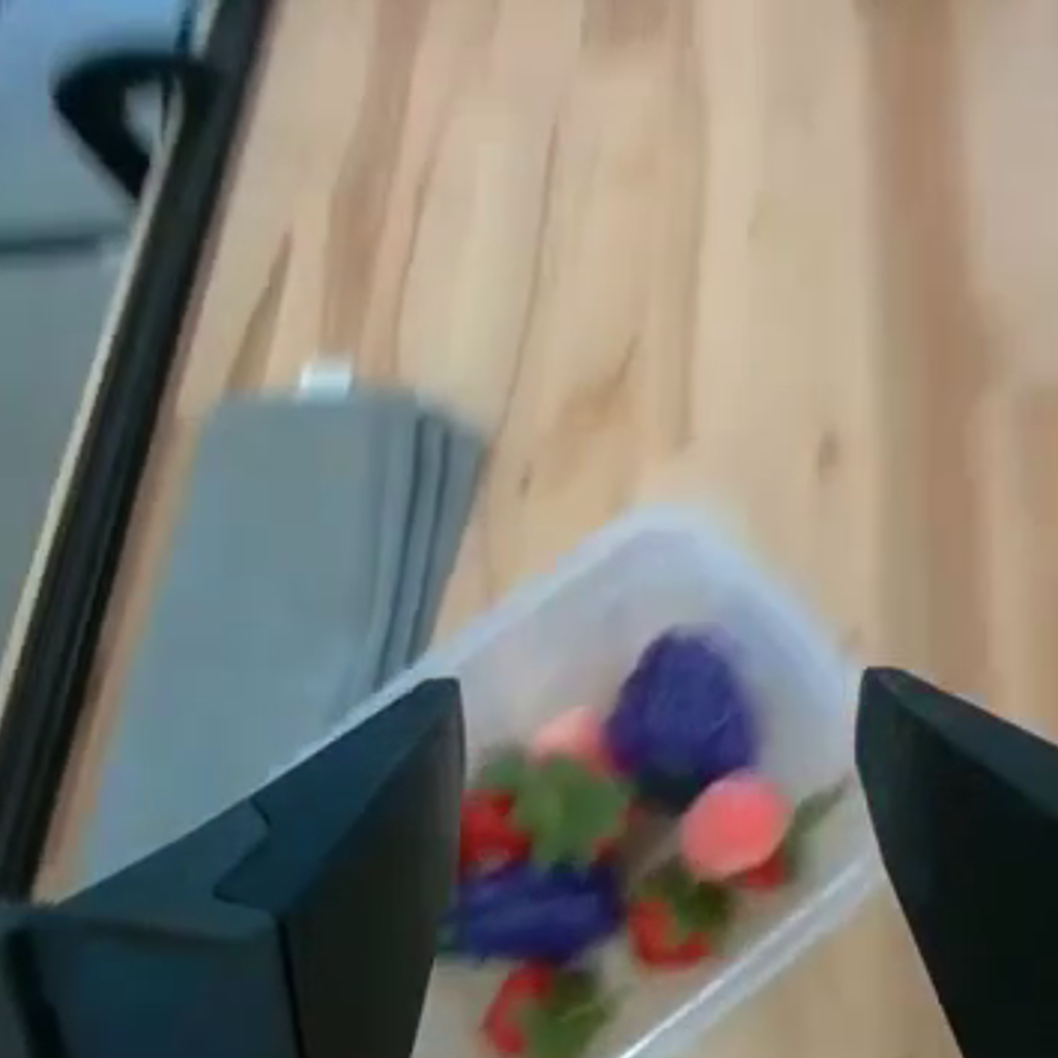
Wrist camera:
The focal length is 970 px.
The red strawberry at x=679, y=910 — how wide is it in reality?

Around 3.0 cm across.

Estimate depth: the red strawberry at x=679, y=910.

29.2 cm, roughly.

